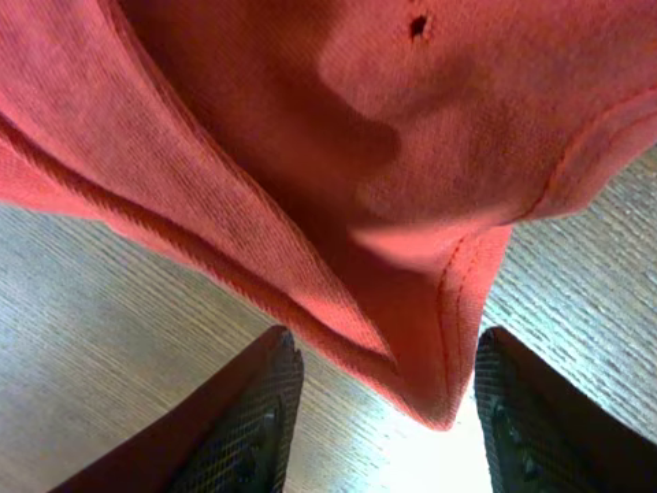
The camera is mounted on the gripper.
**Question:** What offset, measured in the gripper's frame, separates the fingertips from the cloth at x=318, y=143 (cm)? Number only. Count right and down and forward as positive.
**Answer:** [-1.3, -5.3, 1.6]

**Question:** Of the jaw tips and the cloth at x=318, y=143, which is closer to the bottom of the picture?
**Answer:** the jaw tips

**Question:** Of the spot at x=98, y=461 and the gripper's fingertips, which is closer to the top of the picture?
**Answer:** the gripper's fingertips

